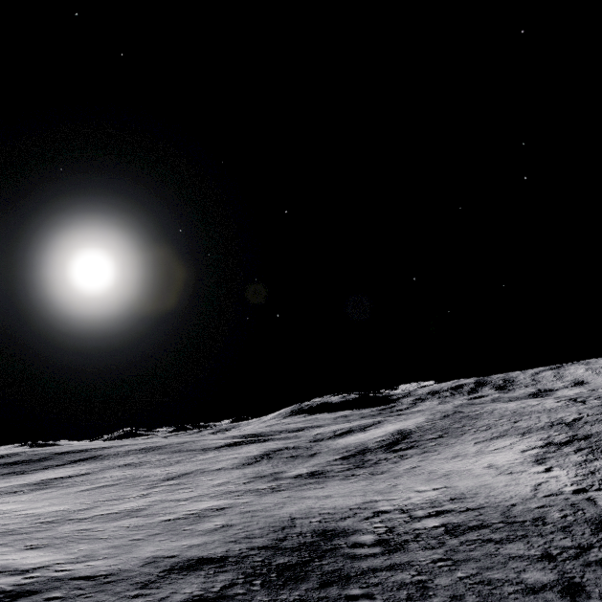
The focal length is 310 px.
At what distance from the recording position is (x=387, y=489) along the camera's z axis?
21.6m

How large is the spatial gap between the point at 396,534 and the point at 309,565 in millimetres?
4658

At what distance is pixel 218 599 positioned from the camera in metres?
9.75

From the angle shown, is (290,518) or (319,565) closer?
(319,565)

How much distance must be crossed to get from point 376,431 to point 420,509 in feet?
131

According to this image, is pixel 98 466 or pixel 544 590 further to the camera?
pixel 98 466

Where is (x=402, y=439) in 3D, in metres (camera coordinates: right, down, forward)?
(13.70, 18.96, 41.39)

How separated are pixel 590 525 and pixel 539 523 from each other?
1820 millimetres

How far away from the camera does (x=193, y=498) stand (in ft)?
75.6

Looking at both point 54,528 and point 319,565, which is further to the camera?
point 54,528

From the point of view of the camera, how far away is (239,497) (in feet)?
73.0

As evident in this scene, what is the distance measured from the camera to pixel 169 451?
200ft

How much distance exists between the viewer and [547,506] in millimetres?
15484

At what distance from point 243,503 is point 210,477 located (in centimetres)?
1330

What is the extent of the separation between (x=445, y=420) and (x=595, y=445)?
84.4 ft

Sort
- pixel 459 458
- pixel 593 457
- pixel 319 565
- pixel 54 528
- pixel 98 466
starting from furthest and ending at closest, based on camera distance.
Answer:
pixel 98 466
pixel 459 458
pixel 593 457
pixel 54 528
pixel 319 565

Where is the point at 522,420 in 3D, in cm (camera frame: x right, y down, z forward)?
(2930, 1607, 4063)

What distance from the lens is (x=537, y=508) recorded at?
607 inches

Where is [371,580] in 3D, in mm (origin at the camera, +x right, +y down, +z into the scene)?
(2447, 9714, 10585)

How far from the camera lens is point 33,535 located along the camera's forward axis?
15.9 metres

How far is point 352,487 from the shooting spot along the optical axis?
2277 cm

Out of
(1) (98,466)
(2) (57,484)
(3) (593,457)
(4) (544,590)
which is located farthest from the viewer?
(1) (98,466)

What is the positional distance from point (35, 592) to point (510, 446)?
36.4 meters
